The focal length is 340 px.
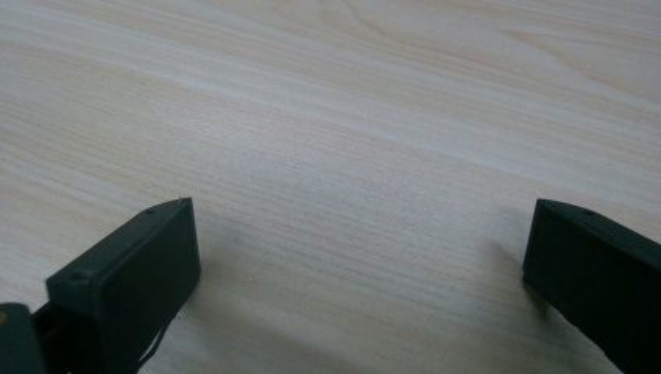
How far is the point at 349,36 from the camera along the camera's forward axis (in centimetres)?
14.2

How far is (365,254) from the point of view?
0.099 m

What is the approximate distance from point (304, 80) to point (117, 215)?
8.0 cm

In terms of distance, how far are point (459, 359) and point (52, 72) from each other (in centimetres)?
17.6

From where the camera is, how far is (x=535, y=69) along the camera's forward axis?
0.133 metres

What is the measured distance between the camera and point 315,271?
0.097 meters

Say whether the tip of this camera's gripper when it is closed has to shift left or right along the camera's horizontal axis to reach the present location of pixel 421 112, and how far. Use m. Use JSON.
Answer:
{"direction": "right", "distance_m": 0.025}

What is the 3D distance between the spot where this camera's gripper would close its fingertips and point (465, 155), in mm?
41

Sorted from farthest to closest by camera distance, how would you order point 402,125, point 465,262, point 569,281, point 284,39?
point 284,39, point 402,125, point 465,262, point 569,281

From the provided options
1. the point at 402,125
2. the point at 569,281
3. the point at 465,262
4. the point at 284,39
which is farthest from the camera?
the point at 284,39

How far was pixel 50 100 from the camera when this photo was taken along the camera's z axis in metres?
0.127

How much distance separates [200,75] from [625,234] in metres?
0.138

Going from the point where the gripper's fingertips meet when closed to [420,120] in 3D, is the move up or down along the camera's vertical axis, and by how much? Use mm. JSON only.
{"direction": "up", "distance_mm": 30}

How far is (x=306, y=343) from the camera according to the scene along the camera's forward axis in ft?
0.291

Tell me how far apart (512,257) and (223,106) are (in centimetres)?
10.9

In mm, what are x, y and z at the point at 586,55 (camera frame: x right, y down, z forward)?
(104, -53, 136)

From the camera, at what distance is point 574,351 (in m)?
0.088

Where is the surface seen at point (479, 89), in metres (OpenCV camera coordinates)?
(0.057, -0.037, 0.128)

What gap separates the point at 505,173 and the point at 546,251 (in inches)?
1.59

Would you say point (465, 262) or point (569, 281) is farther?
point (465, 262)

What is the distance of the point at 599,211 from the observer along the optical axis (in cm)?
10.5

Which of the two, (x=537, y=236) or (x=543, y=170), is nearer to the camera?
(x=537, y=236)

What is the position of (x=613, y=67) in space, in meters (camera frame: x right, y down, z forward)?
(0.112, -0.047, 0.133)

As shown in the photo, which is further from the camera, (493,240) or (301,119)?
(301,119)

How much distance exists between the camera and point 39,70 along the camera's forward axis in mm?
134

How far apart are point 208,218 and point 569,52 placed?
0.154 metres

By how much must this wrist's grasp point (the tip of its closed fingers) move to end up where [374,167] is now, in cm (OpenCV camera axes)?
(0.6, -1.3, 0.0)
